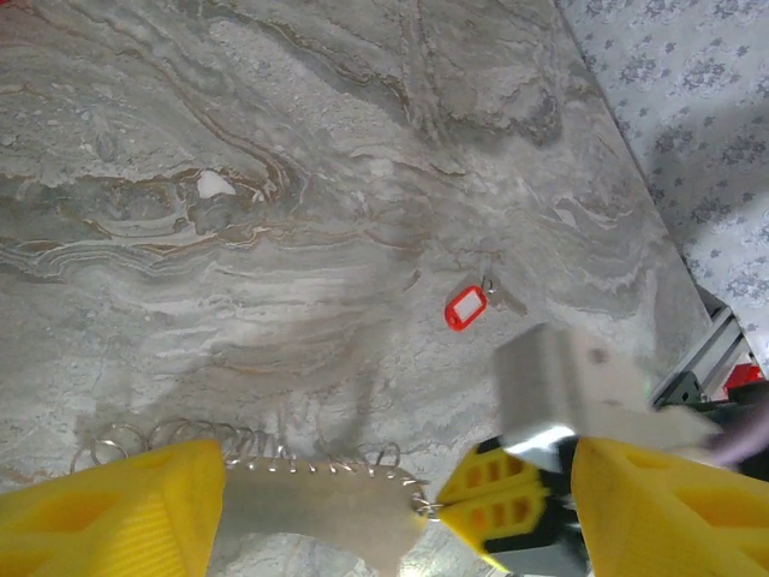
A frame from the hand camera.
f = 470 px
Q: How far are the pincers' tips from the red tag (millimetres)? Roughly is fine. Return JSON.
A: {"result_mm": 279}
